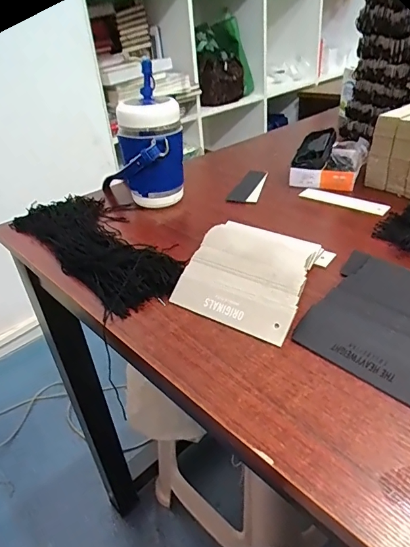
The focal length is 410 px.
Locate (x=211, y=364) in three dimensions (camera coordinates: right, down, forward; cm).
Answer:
(0.6, 7.6, 34.5)

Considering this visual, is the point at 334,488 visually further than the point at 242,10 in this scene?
No

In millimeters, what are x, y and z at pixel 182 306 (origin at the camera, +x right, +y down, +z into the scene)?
(-23, 33, 412)

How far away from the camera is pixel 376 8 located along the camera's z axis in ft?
2.364

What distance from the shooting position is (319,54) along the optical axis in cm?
242.9

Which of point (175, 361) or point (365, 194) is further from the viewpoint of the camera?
point (365, 194)

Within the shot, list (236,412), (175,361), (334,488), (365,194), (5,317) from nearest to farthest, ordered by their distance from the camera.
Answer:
(334,488)
(236,412)
(175,361)
(365,194)
(5,317)

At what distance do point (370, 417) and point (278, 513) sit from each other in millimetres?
456

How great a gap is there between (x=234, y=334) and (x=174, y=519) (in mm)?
785

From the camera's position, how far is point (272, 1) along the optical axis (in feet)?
6.576

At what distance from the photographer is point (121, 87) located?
1.517 m

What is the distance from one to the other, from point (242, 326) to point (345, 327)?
0.090m

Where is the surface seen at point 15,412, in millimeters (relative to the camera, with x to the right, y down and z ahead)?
(-572, 419, 1243)

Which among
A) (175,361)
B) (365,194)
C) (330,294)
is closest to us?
(175,361)

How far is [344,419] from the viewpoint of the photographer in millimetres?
293

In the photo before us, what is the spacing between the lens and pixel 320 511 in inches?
9.59

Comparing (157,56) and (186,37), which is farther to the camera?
(157,56)

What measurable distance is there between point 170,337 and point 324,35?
259.1 centimetres

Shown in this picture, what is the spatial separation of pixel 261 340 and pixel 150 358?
0.098 meters

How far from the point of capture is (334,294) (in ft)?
1.291

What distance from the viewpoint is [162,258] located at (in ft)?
1.470

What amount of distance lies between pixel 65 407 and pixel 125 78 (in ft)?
3.816

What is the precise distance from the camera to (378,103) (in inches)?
30.59
